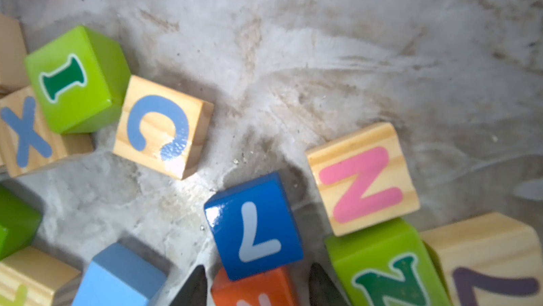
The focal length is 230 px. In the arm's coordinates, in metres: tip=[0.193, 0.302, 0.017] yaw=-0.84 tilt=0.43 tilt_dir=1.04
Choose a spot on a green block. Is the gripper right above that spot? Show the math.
Green block: at (388, 283)
Where the gripper would land: (259, 277)
Gap right in the picture ≈ 0.045 m
Gap up in the picture ≈ 0.010 m (measured parallel to the ground, though from here the point appears below the landing spot)
Picture right, in the arm's axes = (cos(yaw), sin(yaw)) = (cos(-0.84), sin(-0.84)) = (0.667, -0.745)
Picture up, in the arm's axes = (-sin(yaw), cos(yaw)) = (0.745, 0.667)
Move = gap right · picture right + gap up · picture up = 0.045 · (0.667, -0.745) + 0.010 · (0.745, 0.667) = (0.037, -0.027) m
Goal = tip + move = (0.193, 0.302) + (0.037, -0.027) = (0.230, 0.275) m
Distance to move = √(0.037² + (-0.027)²) = 0.046 m
Lined up (within 0.02 m)? 0.046 ≥ 0.02, so no
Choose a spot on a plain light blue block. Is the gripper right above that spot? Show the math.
Plain light blue block: at (117, 293)
Where the gripper would land: (259, 277)
Gap right in the picture ≈ -0.056 m
Gap up in the picture ≈ -0.004 m
Picture right, in the arm's axes = (cos(yaw), sin(yaw)) = (cos(-0.84), sin(-0.84)) = (0.667, -0.745)
Picture up, in the arm's axes = (-sin(yaw), cos(yaw)) = (0.745, 0.667)
Move = gap right · picture right + gap up · picture up = -0.056 · (0.667, -0.745) + (-0.004) · (0.745, 0.667) = (-0.040, 0.039) m
Goal = tip + move = (0.193, 0.302) + (-0.040, 0.039) = (0.153, 0.341) m
Distance to move = √((-0.040)² + 0.039²) = 0.056 m
Lined up (within 0.02 m)? 0.056 ≥ 0.02, so no
